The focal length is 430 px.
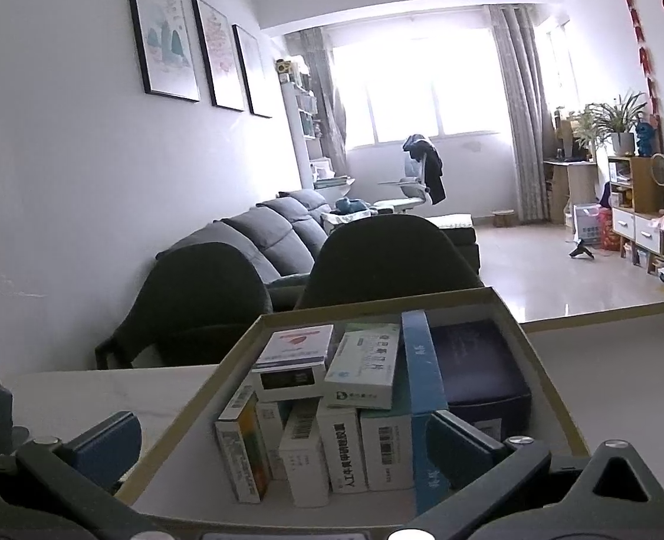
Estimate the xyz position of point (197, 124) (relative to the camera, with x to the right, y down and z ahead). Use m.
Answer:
(-0.608, -0.687, 1.902)

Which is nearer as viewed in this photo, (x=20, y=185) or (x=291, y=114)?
(x=20, y=185)

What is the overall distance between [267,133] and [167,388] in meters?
2.682

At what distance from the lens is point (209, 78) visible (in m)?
2.054

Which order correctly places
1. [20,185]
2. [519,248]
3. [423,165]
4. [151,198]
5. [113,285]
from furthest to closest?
[423,165]
[519,248]
[151,198]
[113,285]
[20,185]

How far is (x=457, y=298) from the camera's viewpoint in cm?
41.1

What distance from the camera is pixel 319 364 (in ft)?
1.098

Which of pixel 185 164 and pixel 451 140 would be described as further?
pixel 451 140

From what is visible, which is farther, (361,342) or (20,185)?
(20,185)

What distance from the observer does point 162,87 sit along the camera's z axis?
156.2 centimetres

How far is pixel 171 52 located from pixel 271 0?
2068 millimetres

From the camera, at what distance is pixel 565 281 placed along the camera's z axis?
2634 mm

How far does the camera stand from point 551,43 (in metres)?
3.969

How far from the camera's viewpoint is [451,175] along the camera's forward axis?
452.8 centimetres

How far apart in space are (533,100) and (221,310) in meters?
4.279

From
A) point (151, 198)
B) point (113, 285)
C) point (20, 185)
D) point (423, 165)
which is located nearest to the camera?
point (20, 185)

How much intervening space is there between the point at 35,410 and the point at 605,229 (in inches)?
147.44

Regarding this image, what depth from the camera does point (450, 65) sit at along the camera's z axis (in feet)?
13.729

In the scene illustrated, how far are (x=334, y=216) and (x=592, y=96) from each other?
2.772 metres

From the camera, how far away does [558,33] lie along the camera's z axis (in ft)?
12.264

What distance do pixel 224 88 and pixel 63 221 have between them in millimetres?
1518

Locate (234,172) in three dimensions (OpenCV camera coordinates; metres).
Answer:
(-0.516, -0.534, 2.298)

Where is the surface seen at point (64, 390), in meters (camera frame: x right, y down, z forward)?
(-0.417, 0.185, 0.579)
